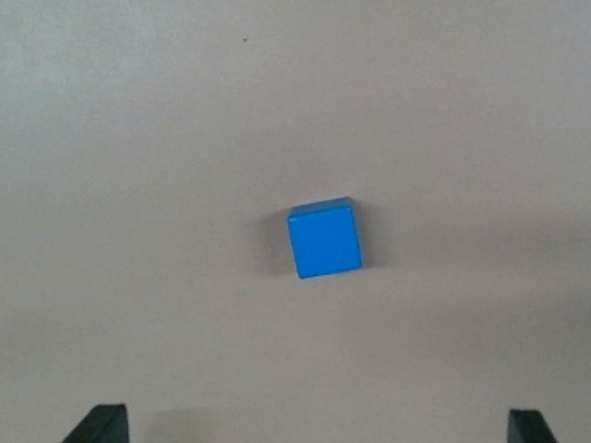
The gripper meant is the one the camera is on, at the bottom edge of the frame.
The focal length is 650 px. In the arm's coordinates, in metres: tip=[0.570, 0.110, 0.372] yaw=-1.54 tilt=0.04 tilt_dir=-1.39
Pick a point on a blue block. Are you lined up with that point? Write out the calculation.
Blue block: at (323, 237)
Where the gripper would land: (331, 222)
Offset right in the image ≈ -0.005 m
Offset up in the image ≈ -0.011 m
Image right, in the arm's axes = (cos(yaw), sin(yaw)) = (cos(-1.54), sin(-1.54)) = (0.031, -1.000)
Image up, in the arm's axes = (-sin(yaw), cos(yaw)) = (1.000, 0.031)
Move = offset right * image right + offset up * image up = -0.005 * (0.031, -1.000) + (-0.011) * (1.000, 0.031) = (-0.011, 0.005) m
New position = tip + move = (0.570, 0.110) + (-0.011, 0.005) = (0.559, 0.115) m
Distance to move = sqrt((-0.011)^2 + 0.005^2) = 0.012 m
Lined up (within 0.02 m)? 0.012 < 0.02, so yes
